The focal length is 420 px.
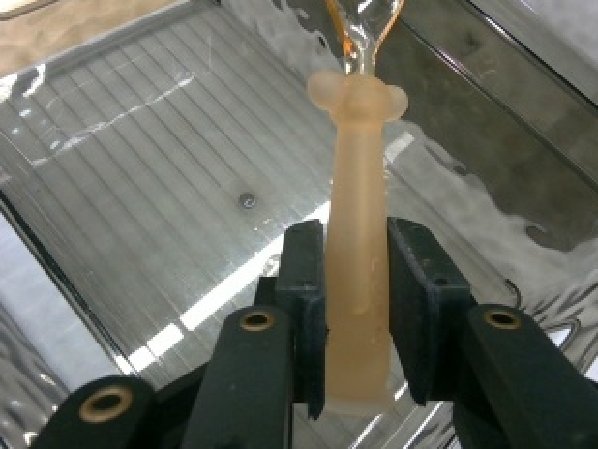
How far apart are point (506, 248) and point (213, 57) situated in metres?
0.188

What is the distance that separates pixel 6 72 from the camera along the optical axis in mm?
216

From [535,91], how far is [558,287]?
0.281 ft

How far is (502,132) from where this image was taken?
0.160 m

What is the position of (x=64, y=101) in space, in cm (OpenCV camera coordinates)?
(-11.8, -6.2, 21.8)

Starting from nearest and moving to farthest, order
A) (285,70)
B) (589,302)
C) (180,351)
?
(589,302) < (180,351) < (285,70)

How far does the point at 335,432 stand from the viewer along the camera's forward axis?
17.1 cm

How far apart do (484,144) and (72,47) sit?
0.707ft

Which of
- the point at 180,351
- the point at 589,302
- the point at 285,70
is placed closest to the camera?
the point at 589,302

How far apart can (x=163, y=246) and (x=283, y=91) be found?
0.110 metres

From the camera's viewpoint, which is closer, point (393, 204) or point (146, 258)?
point (146, 258)

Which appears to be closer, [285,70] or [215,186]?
[215,186]

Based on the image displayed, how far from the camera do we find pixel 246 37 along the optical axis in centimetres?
25.1

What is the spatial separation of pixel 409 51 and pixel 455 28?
0.028 m

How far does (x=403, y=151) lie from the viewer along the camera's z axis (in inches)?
8.41

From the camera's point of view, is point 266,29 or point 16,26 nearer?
point 16,26

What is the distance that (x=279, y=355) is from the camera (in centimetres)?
6.2

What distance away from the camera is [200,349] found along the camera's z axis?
17.8 cm

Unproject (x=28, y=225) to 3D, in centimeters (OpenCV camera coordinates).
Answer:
(-11.8, 0.0, 18.7)

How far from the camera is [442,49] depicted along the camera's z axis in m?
0.163

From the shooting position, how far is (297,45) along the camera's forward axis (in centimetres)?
23.9

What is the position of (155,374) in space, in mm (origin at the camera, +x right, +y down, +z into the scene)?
(-57, 60, 171)

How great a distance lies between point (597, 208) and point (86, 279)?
20.4cm
